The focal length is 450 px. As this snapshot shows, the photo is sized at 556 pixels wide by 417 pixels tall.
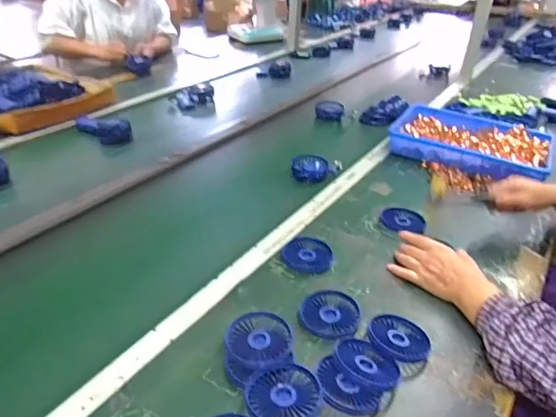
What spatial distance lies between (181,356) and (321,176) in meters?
0.56

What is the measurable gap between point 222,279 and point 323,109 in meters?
0.77

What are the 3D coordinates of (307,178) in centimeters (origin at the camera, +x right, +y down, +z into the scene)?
(6.7, -6.7, 101.7)

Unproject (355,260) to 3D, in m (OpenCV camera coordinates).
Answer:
(0.132, 0.089, 0.760)

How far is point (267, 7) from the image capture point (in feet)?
6.80

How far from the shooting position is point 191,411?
0.52 metres

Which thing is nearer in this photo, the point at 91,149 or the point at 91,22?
the point at 91,149

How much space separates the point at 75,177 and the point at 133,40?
918mm

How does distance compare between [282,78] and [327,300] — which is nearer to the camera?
[327,300]

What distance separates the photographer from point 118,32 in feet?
5.65

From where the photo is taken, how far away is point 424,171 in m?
1.06

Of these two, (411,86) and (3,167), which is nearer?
(3,167)

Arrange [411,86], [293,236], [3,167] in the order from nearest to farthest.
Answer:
[293,236] < [3,167] < [411,86]

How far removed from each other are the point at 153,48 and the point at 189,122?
0.64 meters

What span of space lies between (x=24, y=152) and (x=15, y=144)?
0.113 ft

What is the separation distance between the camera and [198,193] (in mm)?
1036

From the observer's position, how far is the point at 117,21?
1.71 meters

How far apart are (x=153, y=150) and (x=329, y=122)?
1.696 ft

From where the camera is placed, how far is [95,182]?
106.1 centimetres

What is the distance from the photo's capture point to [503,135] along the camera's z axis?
1.12 meters

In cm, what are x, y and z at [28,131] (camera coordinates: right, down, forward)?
(-63.8, -19.7, 114.5)

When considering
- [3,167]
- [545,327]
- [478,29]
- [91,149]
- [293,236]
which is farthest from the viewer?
[478,29]

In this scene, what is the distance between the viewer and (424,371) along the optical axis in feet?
1.92
